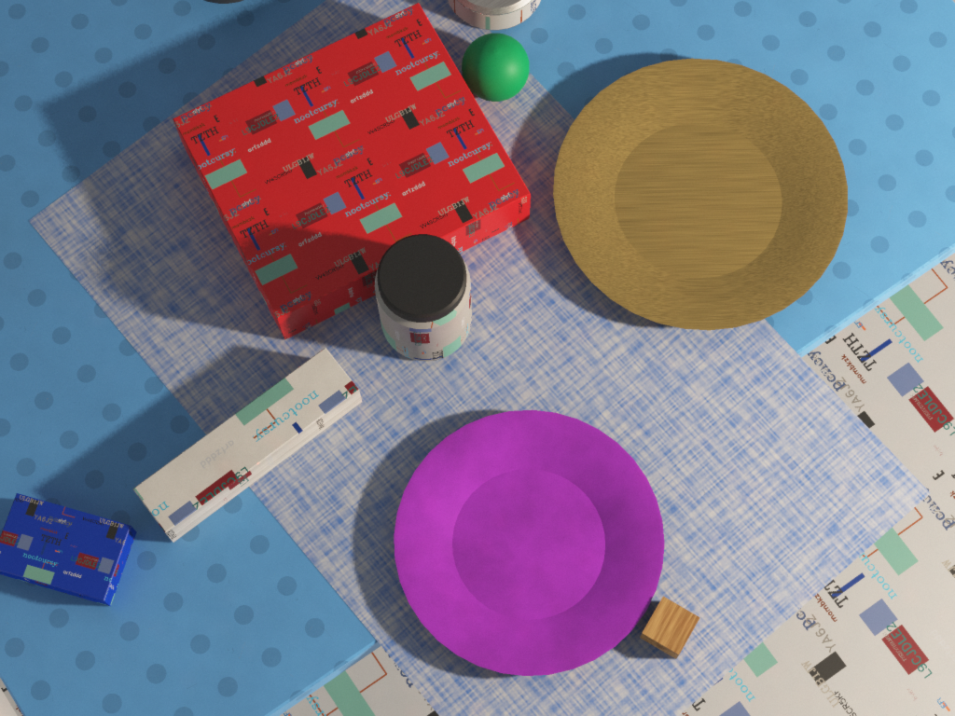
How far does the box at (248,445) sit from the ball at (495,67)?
About 0.37 m.
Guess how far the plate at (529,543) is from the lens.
About 1.37 m.
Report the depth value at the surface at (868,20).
About 1.52 m.
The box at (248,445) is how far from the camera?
About 1.37 m.
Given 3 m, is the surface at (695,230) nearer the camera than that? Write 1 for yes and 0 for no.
1
